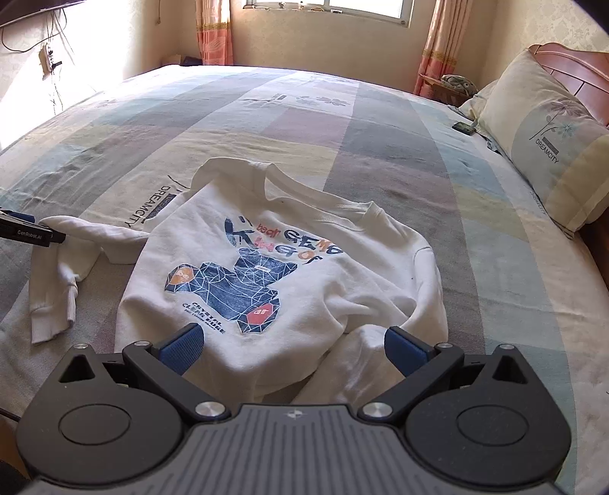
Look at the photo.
In this image, the depth of the point at 493,375 is roughly 65mm.
The straight-line distance between the striped bedspread near 381,126 and the point at 224,91 is 535mm.
The striped bedspread near 381,126 appears at a camera distance of 670mm.
